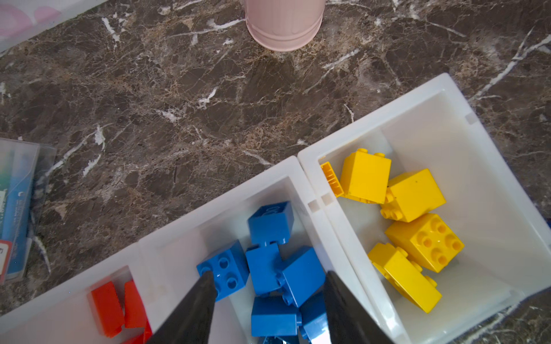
Which of the spot at pixel x=155, y=213 or the spot at pixel x=318, y=202 is the shorter distance from the camera?
[A] the spot at pixel x=318, y=202
[B] the spot at pixel x=155, y=213
Answer:
[A]
I'm trying to figure out how much farther back the spot at pixel x=246, y=166 is than the spot at pixel x=484, y=154. Any idea?
[A] 16.0 cm
[B] 8.5 cm
[C] 4.5 cm
[D] 2.4 cm
Answer:
[B]
hey which is further back, the spot at pixel x=334, y=321 or the spot at pixel x=58, y=41
[A] the spot at pixel x=58, y=41
[B] the spot at pixel x=334, y=321
Answer:
[A]
Along the viewing direction, how far away is the spot at pixel x=393, y=308?
[A] 17.5 cm
[B] 26.0 cm
[C] 11.8 cm
[D] 38.5 cm
Answer:
[C]
Straight-line distance, the spot at pixel x=393, y=308 to the spot at pixel x=334, y=321?
[A] 24.4 cm
[B] 15.7 cm
[C] 10.1 cm
[D] 6.5 cm
Answer:
[D]
What is the direct line distance between the spot at pixel x=484, y=154 and the spot at pixel x=246, y=166?
[A] 40.4 cm
[B] 86.4 cm
[C] 18.9 cm
[D] 184.6 cm
Answer:
[C]
